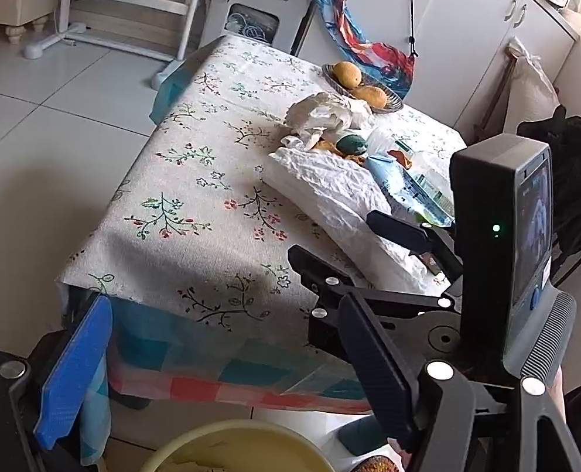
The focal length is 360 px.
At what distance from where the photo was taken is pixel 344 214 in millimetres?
271

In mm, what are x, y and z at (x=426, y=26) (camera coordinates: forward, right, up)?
(1182, 575, 794)

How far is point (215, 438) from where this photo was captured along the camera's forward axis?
34.7cm

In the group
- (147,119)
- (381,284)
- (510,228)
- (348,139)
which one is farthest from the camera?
(147,119)

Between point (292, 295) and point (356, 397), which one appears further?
point (356, 397)

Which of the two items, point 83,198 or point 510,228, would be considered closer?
point 510,228

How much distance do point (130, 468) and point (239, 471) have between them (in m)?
0.166

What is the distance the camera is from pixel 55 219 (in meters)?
0.666

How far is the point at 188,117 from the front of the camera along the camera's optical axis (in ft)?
1.074

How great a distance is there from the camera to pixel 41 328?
20.14 inches

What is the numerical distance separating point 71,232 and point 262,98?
521 mm

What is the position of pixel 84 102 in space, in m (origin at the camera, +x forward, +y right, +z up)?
(0.956, -0.647, 0.422)

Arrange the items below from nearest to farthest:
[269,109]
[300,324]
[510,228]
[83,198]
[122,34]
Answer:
[510,228] → [300,324] → [269,109] → [83,198] → [122,34]

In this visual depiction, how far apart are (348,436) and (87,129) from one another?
3.319 feet

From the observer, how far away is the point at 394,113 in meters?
0.581

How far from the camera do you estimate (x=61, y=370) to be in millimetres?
72

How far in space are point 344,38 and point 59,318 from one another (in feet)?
4.093

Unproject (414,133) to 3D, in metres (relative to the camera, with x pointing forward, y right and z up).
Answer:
(0.557, 0.211, 0.162)

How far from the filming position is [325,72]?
0.553 metres

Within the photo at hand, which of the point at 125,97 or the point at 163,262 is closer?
the point at 163,262

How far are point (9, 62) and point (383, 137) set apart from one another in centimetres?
138.3

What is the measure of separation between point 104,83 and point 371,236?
118.7cm

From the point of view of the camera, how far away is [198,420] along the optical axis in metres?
0.532
